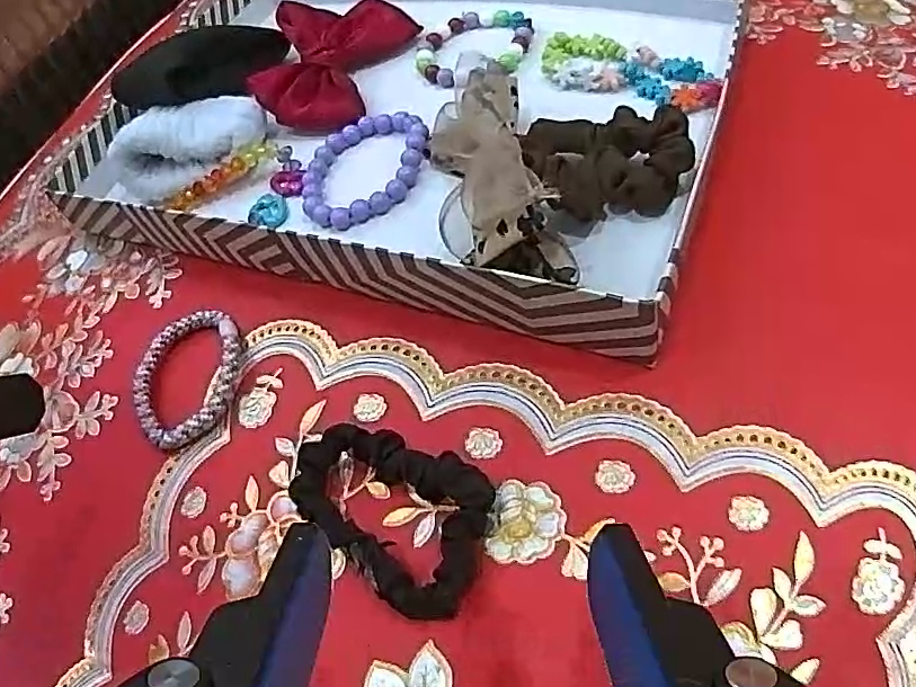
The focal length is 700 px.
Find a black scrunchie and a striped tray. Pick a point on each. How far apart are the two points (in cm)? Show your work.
Black scrunchie: pixel (438, 480), depth ≈ 22.0 cm
Striped tray: pixel (532, 306), depth ≈ 22.8 cm
Difference across the image ≈ 6.4 cm
Depth difference = 22.8 - 22.0 = 0.8 cm
Total distance = √(difference across the image² + depth difference²) = √(6.4² + 0.8²) = 6.4 cm
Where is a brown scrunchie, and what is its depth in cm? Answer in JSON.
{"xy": [625, 164], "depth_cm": 26.0}
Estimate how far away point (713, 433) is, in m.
0.213
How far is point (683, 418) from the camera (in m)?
0.219
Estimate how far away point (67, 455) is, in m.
0.278
